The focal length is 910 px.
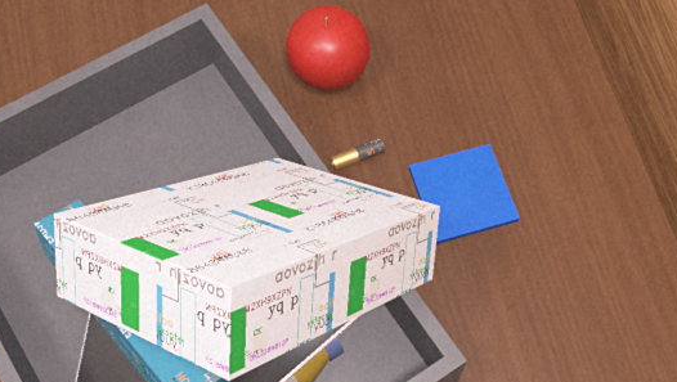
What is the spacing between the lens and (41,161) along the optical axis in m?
0.85

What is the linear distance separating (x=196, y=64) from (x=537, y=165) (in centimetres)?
33.8

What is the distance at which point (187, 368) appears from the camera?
662mm

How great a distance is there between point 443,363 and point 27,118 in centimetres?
41.6

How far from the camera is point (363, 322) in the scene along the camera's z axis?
0.78 m

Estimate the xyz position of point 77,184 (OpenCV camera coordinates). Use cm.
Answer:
(-23.7, -0.6, 84.2)

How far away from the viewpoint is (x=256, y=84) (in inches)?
31.53

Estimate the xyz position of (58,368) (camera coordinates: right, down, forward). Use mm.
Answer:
(-233, 148, 769)

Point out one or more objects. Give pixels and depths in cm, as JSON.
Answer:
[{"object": "box", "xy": [243, 260], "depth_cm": 54.5}, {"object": "tile", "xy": [465, 192], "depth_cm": 82.6}, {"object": "battery", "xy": [357, 154], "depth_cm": 83.9}]

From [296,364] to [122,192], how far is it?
0.25m

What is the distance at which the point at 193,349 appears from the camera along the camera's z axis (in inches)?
21.16

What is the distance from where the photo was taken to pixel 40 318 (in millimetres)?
788

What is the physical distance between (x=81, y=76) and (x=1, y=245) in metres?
0.17

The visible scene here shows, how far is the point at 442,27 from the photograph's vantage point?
2.998 feet

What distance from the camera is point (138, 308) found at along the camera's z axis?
56.3 cm
